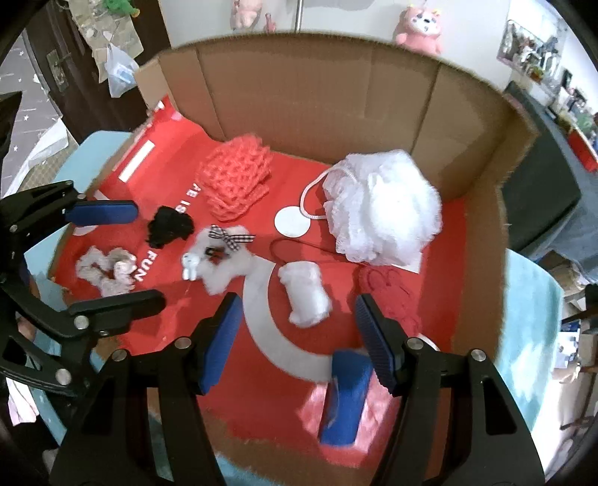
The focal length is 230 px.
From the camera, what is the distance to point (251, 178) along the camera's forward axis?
18.6 centimetres

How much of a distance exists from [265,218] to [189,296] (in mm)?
96

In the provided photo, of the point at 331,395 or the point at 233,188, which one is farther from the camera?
the point at 233,188

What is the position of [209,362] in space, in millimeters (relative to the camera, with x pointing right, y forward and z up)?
(-31, 70, -44)

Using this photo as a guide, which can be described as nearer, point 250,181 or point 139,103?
point 250,181

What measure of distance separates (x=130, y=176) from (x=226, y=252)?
0.526 ft

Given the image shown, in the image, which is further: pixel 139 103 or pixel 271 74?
pixel 139 103

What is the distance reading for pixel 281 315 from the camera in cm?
16.7

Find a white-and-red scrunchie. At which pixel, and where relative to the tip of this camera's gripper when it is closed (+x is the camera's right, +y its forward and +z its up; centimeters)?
(107,271), offset (-18.8, 3.9, 0.4)

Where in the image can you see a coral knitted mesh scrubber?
[236,176]

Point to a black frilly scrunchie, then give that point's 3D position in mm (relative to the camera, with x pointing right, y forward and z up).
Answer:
(170,226), at (-110, 180, 10)

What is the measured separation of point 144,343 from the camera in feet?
0.498

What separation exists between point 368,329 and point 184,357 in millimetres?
76

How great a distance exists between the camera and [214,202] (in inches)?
7.00

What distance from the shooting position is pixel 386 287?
0.475 feet

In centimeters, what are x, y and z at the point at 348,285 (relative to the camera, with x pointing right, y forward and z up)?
(4.0, 17.5, -3.7)

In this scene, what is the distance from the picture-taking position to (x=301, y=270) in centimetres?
16.3

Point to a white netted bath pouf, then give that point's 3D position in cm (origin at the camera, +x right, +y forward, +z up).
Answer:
(385,209), at (5.6, 13.8, 1.8)

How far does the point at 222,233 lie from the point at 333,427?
0.170 metres

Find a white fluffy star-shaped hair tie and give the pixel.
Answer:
(221, 262)

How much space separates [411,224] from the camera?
0.451ft

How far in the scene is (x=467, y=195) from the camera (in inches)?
6.72

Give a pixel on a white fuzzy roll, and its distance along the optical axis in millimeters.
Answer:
(305,295), 153 millimeters
